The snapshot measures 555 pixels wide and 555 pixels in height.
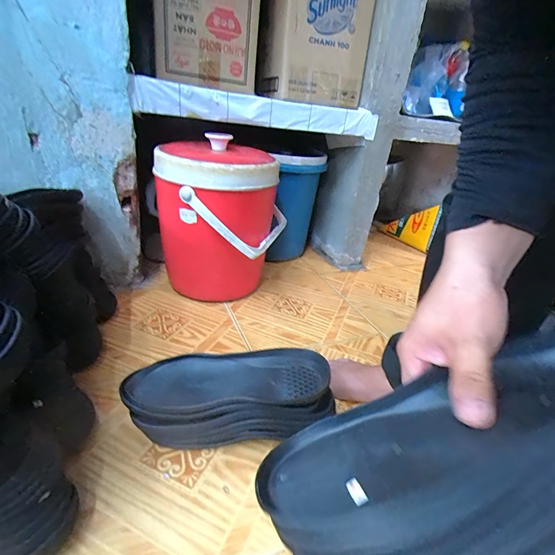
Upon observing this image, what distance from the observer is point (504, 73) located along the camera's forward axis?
0.292 meters

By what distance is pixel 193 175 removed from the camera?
62.3 centimetres

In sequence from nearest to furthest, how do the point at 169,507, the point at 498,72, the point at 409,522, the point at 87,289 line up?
the point at 409,522 → the point at 498,72 → the point at 169,507 → the point at 87,289

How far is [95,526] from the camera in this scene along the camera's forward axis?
356 mm

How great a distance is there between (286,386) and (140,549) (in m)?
0.233

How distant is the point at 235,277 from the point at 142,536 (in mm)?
533

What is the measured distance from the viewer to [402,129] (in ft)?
2.917

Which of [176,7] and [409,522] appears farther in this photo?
[176,7]

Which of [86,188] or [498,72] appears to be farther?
[86,188]

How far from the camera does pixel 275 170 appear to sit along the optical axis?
2.320 feet

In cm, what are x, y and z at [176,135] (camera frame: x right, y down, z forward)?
(-21.0, -29.7, 69.3)

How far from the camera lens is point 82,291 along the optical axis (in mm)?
544

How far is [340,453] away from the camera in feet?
0.753

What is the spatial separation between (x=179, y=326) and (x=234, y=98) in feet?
1.615

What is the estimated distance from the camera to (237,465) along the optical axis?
435mm

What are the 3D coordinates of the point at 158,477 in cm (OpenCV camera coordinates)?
(-14.7, 24.7, 40.9)

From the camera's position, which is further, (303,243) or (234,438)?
(303,243)

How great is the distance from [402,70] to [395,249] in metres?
0.557

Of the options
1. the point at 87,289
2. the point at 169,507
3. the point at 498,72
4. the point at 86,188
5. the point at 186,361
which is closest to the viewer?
the point at 498,72

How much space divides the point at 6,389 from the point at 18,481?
9.5 cm

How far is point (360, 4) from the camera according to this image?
777mm

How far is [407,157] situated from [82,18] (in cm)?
124.5

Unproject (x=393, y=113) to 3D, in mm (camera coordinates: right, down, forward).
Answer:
(299, -422, 852)
